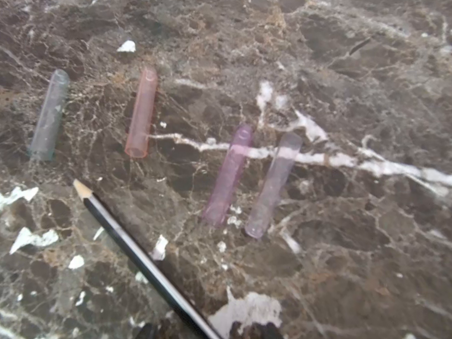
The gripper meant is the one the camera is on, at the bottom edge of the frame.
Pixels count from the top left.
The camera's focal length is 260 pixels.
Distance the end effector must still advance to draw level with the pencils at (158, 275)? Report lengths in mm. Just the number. 20
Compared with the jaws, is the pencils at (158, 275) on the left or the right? left
